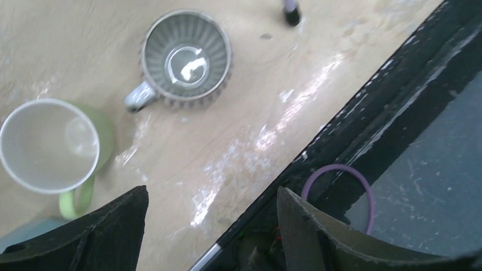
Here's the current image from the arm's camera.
After going 17 centimetres forward, am I still short of the green mug at (51, 146)? Reply YES or NO.
NO

Estimate how far the green mug at (51, 146) sits to the left or right of the gripper tips. (in cm) A rough figure will do.
18 centimetres left

